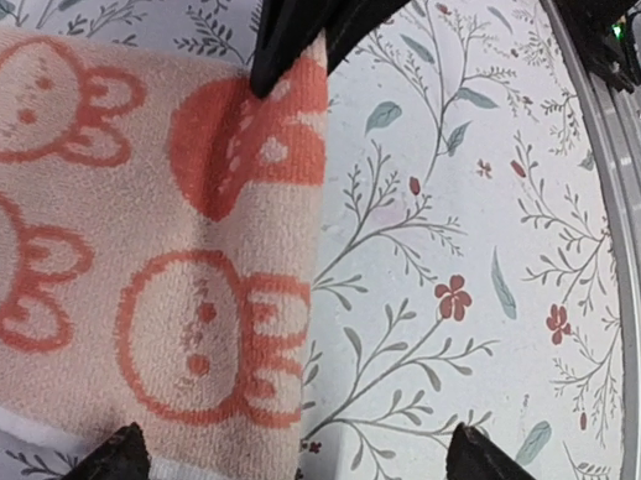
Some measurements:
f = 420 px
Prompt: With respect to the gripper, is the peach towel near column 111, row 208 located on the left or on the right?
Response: left

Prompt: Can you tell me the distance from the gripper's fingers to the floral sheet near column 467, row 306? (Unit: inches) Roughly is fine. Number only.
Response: 4

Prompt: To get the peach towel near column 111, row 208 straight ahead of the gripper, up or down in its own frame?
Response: up

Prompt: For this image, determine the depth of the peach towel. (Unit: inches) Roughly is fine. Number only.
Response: 5

